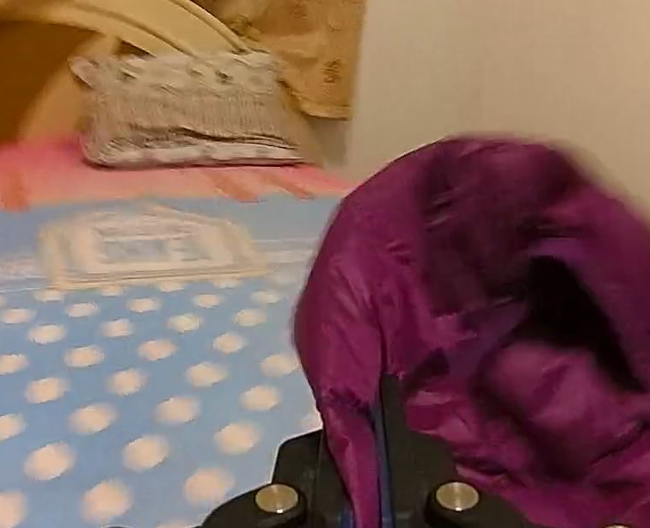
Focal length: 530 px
So how far away from us is the headboard near x=144, y=24 in this picture? Use meters. Answer: The depth is 1.29 meters.
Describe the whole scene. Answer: A black gripper holds a shiny purple piece of fabric, which looks like a garment, in front of a bed. The bed has a blue and pink cover, with a pillow resting near a curved headboard. A plain pale wall is behind it on the right.
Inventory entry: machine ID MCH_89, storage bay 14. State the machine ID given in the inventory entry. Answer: The machine ID is MCH_89.
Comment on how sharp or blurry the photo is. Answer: Somewhat blurry, with motion blur
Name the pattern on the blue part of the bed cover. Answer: Pale polka dots
From where this photo was taken, how far away is the surface at x=234, y=125? Use meters. Answer: The depth is 1.30 meters.
depth from camera for the surface at x=172, y=473
Use meters. Answer: About 0.34 meters.
